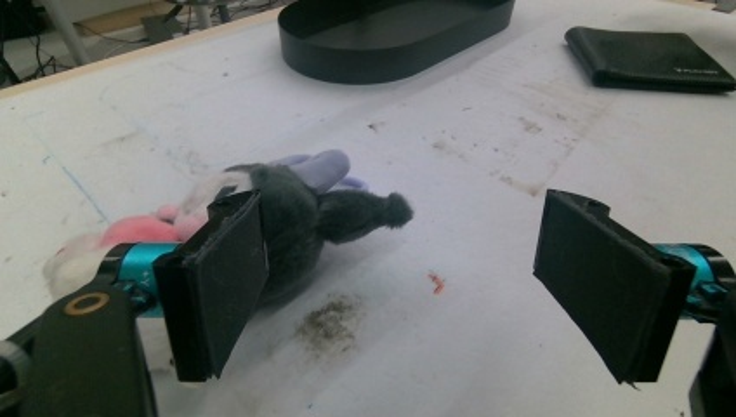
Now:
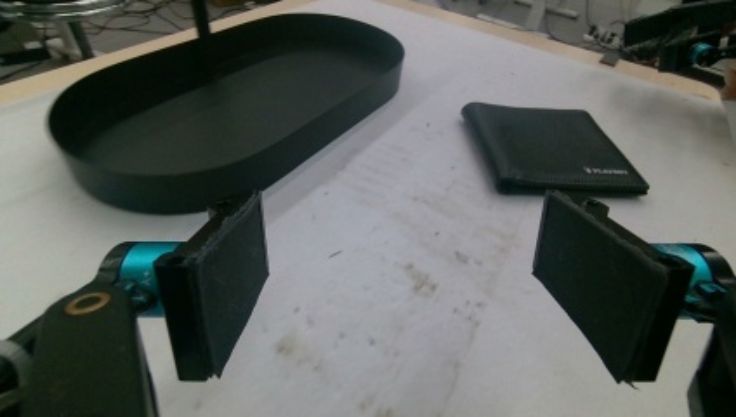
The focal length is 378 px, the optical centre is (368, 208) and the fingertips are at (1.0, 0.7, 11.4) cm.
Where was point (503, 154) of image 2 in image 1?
[601, 58]
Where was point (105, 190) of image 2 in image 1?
[309, 65]
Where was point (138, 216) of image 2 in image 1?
[331, 85]
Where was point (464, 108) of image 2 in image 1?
[567, 33]
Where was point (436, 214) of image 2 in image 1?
[541, 94]
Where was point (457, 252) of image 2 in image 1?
[558, 114]
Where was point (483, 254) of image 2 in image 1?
[579, 116]
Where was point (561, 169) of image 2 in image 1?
[653, 68]
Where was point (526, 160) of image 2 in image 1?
[622, 62]
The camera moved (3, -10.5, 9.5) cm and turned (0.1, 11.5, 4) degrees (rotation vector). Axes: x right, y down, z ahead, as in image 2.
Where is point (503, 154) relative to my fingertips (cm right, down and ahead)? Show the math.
Same point in image 1: (601, 58)
Lens distortion: small
Without the rotation = (601, 58) rotated by (-0.1, -11.5, -4) degrees = (497, 60)
Parallax in y = 60 - 154 = -94 px
Pixels from centre = 60 - 208 = -148 px
Depth = (focal length × move down - pixels from centre × move ahead) / parallax = (378 × (-10.5) - (-148) × 9.5) / (-94) = (-3969 - (-1406)) / (-94) = -2563 / (-94) = 27.3 cm
Right of the camera = (x - centre x) × depth / focal length = (503 - 368) × 27.3 / 378 = 9.8 cm
Down from the camera = (y - centre y) × depth / focal length = (154 - 208) × 27.3 / 378 = -3.9 cm
From the fingertips = (right, down, depth) - fingertips = (9.8, -3.9, 27.3) - (1.0, 0.7, 11.4) = (8.8, -4.6, 15.9) cm
If I closed now, would that point be between the fingertips? no
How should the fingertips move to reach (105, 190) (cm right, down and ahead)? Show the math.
Same point in image 1: (309, 65)
Lens distortion: small
Without the rotation = (309, 65) rotated by (-0.1, -11.5, -4) degrees = (217, 65)
Parallax in y = 65 - 190 = -125 px
Pixels from centre = 65 - 208 = -143 px
Depth = (focal length × move down - pixels from centre × move ahead) / parallax = (378 × (-10.5) - (-143) × 9.5) / (-125) = (-3969 - (-1358.5)) / (-125) = -2610.5 / (-125) = 20.9 cm
Right of the camera ≈ -14.7 cm
Down from the camera ≈ -1.0 cm
From the fingertips = (right, down, depth) - fingertips = (-14.7, -1.0, 20.9) - (1.0, 0.7, 11.4) = (-15.7, -1.7, 9.5) cm
If I closed now, would that point be between the fingertips? no
